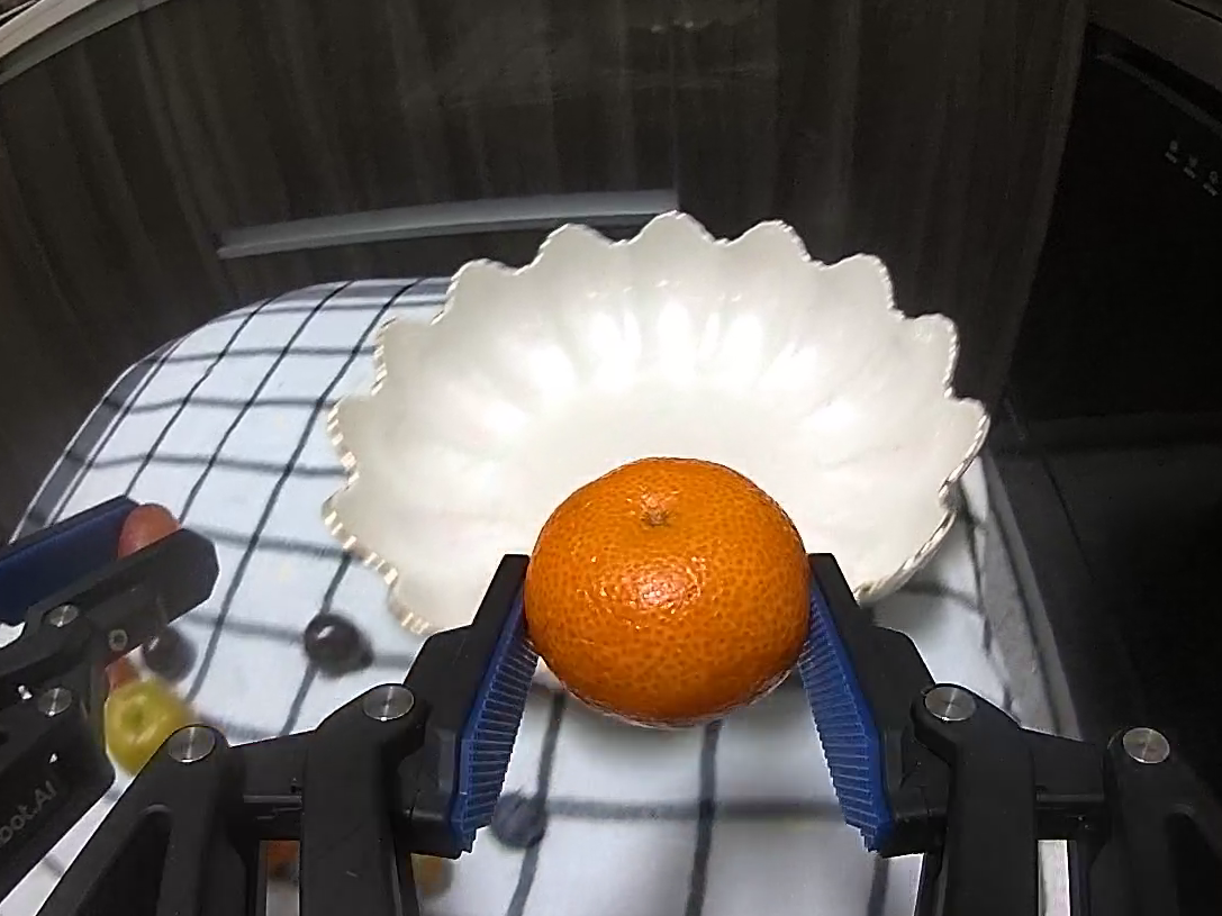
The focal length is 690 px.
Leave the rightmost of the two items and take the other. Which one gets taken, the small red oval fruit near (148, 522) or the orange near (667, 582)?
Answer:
the small red oval fruit
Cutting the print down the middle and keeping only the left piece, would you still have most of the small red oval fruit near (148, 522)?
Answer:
yes
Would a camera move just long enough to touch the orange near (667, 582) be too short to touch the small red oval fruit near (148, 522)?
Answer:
yes
